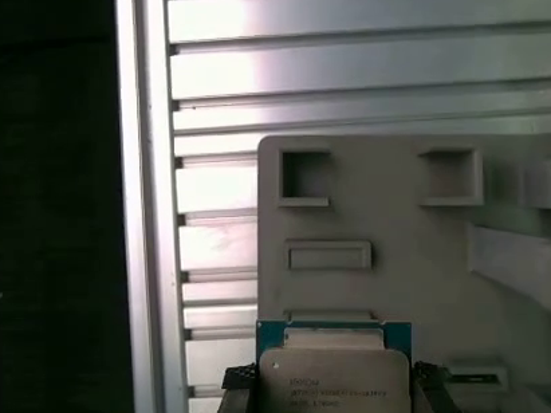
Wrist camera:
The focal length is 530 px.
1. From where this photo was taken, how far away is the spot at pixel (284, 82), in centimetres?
It's 36.7 cm away.
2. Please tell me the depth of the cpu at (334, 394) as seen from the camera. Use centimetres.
The depth is 15.0 cm.
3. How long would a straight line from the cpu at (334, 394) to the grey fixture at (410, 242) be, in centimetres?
22.1 cm
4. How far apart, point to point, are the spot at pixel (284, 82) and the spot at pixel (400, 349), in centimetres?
They're about 24.9 cm apart.
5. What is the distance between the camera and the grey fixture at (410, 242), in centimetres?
It's roughly 35.7 cm from the lens.
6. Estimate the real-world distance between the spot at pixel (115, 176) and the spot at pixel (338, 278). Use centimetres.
Close to 96.4 cm.
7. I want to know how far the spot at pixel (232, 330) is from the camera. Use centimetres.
Somewhere near 37.5 cm.
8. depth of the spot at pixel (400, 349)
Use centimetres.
15.6 cm, roughly.
